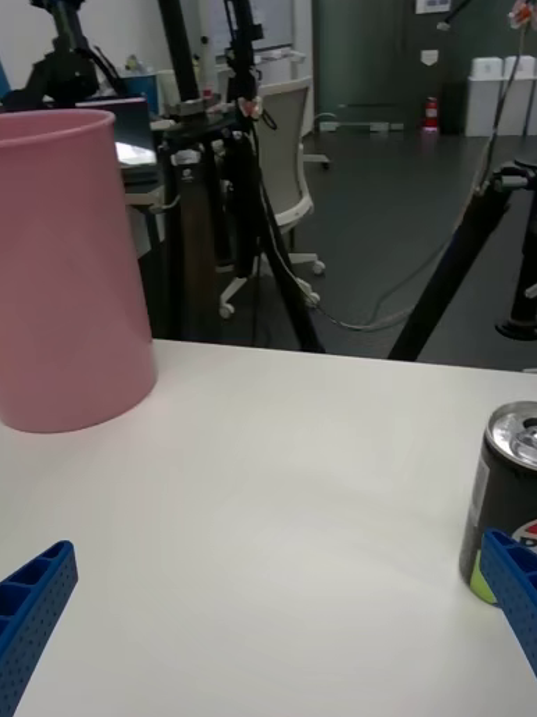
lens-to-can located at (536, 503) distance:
0.24 m
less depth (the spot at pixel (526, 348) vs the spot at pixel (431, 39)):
The spot at pixel (526, 348)
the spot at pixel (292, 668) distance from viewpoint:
0.26 m
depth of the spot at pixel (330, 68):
6.36 m
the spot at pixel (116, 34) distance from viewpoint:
2.72 m
